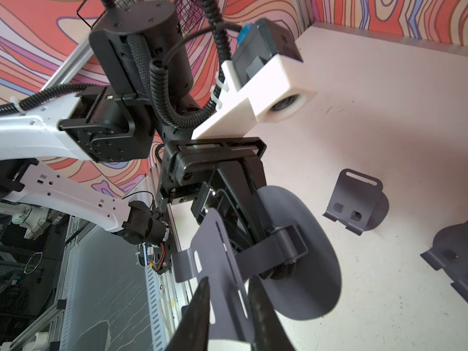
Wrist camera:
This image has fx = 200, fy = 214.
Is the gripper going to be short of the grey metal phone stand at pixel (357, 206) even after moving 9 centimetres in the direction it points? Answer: Yes.
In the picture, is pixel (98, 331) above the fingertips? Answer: No.
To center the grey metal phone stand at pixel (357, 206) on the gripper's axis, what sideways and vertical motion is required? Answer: 19.9 centimetres right, then 9.2 centimetres down.
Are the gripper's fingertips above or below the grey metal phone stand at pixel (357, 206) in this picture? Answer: Below.
